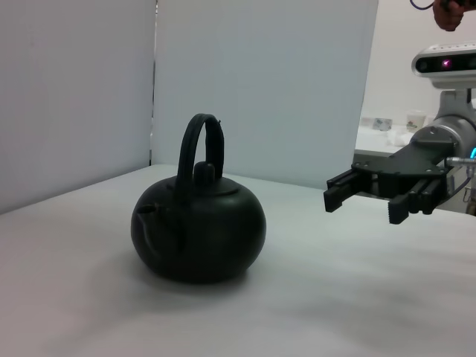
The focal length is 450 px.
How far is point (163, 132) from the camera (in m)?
0.909
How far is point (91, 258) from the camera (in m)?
0.467
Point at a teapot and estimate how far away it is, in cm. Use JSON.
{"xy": [198, 224], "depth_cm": 39.4}
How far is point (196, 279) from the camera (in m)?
0.412
